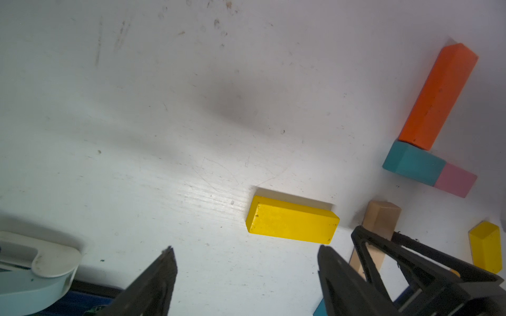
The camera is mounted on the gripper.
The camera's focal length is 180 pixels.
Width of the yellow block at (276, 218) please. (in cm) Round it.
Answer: 3 centimeters
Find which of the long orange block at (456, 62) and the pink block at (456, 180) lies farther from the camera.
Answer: The pink block
